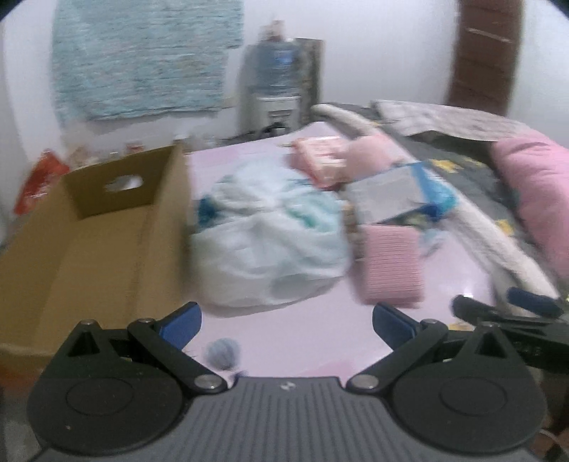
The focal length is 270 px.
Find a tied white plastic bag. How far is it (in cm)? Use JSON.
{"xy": [270, 242], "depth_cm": 30.2}
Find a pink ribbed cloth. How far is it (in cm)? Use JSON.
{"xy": [393, 267], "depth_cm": 32.5}
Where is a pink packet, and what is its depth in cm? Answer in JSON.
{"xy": [318, 160], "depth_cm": 50.7}
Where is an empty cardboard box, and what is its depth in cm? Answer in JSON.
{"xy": [89, 245], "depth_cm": 40.8}
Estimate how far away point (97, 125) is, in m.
1.394
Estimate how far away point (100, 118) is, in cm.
136.7
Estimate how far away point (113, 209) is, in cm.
47.4
